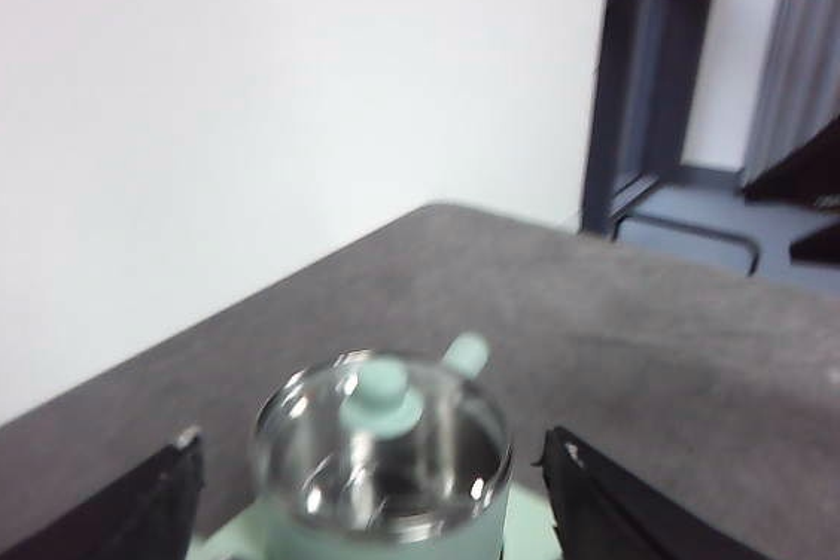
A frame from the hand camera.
Left or right of the gripper: the lid? Answer: right
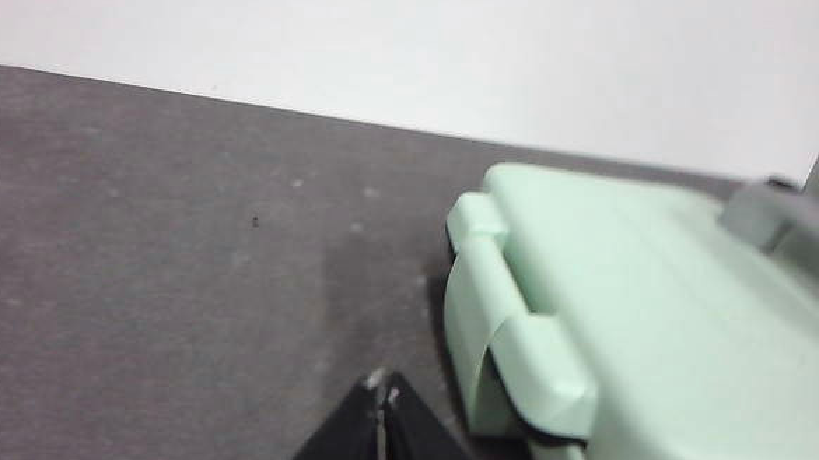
Left or right of the gripper: the lid? Answer: right
